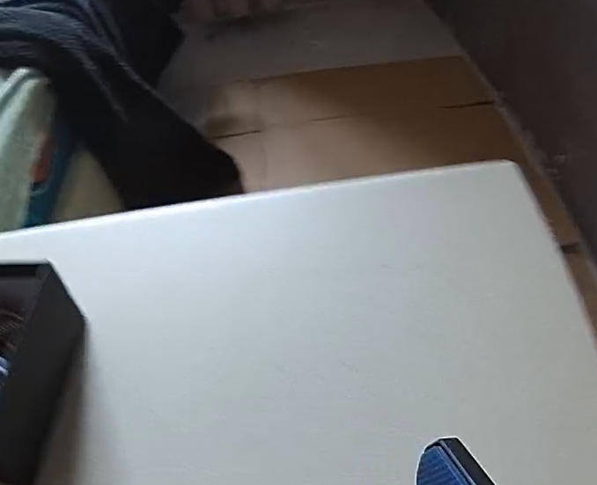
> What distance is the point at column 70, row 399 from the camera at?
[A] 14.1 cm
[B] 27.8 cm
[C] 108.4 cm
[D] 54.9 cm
B
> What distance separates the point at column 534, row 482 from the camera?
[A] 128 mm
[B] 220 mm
B
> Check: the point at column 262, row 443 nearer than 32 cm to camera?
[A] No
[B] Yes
B
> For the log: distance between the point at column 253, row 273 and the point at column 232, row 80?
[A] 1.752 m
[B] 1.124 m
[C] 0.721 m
B
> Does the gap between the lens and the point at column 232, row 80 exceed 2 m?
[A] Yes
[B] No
B
